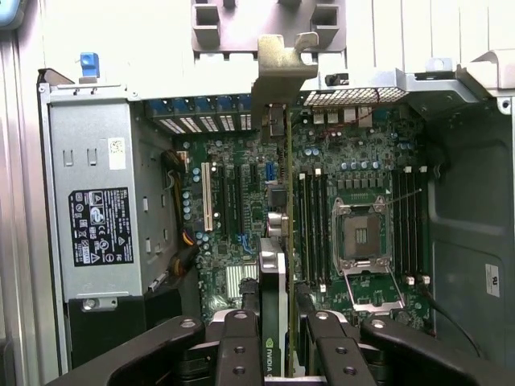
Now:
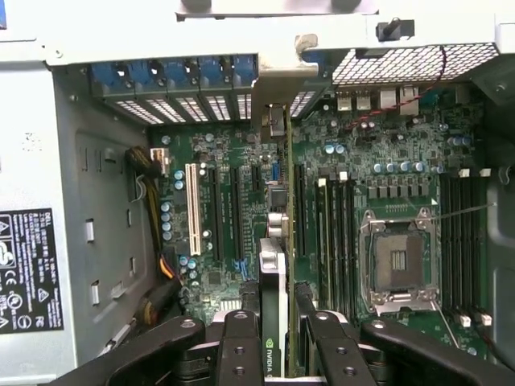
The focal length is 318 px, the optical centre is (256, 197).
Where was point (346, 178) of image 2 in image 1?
[320, 173]
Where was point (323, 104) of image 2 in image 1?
[303, 118]
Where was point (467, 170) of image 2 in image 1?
[409, 167]
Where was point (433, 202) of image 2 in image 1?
[387, 191]
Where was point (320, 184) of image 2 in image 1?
[301, 177]
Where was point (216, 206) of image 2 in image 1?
[224, 194]
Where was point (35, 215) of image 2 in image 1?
[117, 191]
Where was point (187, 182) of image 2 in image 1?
[203, 177]
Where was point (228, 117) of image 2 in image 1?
[233, 129]
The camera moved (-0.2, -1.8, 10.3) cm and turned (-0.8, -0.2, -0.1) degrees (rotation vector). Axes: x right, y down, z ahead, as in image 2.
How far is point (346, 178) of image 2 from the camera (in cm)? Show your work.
Same point in image 1: (320, 173)
Lens distortion: small
Corrected for the turn = (320, 173) rotated by (0.8, 0.2, 0.1) degrees = (321, 169)
Shift in x = 321 − 346 = -25 px
Pixels from centre = 321 − 256 = 65 px
Depth = (focal length × move right − pixels from centre × move ahead) / shift = (318 × (-0.2) − 65 × 10.3) / (-25) = (-63.6 − 669.5) / (-25) = -733.1 / (-25) = 29.3 cm
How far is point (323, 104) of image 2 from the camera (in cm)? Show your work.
Same point in image 1: (303, 118)
Lens distortion: small
Corrected for the turn = (303, 118) rotated by (0.8, 0.2, 0.1) degrees = (304, 113)
Shift in x = 304 − 323 = -19 px
Pixels from centre = 304 − 256 = 48 px
Depth = (focal length × move right − pixels from centre × move ahead) / shift = (318 × (-0.2) − 48 × 10.3) / (-19) = (-63.6 − 494.4) / (-19) = -558 / (-19) = 29.4 cm
